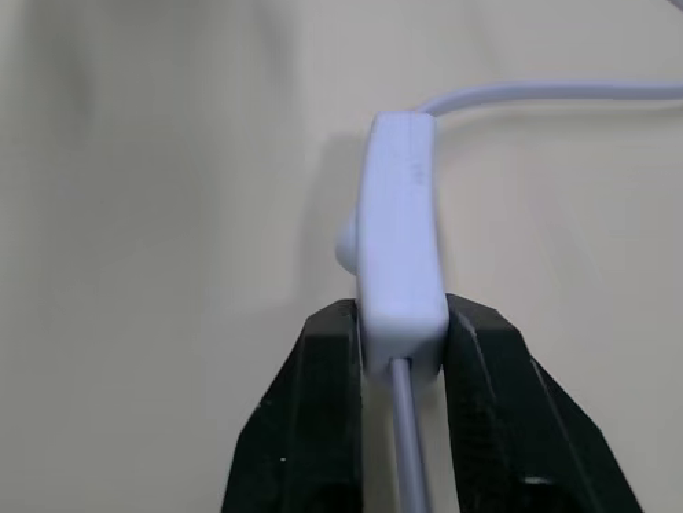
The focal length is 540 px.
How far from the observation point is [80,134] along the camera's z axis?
150 millimetres

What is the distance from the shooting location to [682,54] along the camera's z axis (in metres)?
0.186

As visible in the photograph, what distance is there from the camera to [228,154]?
149 millimetres

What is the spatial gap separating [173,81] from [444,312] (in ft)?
0.395

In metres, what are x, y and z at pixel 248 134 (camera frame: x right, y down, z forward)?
(-0.026, -0.034, 0.154)

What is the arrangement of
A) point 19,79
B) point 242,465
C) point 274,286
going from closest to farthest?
point 242,465, point 274,286, point 19,79

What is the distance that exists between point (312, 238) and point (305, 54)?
7.1 centimetres

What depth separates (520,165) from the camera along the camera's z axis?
0.493 ft

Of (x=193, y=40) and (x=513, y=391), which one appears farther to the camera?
(x=193, y=40)

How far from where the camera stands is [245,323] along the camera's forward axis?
4.76 inches

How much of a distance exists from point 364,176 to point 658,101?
0.121 m

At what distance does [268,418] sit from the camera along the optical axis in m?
0.067

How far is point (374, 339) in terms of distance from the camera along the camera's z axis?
84mm

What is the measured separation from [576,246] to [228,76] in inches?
4.40

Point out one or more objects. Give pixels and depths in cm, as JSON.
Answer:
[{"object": "switch", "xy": [403, 231], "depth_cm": 9.5}]

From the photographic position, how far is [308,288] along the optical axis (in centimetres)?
12.7

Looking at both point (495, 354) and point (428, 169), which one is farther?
point (428, 169)

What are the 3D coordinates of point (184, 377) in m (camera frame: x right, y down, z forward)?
(-0.033, 0.025, 0.112)
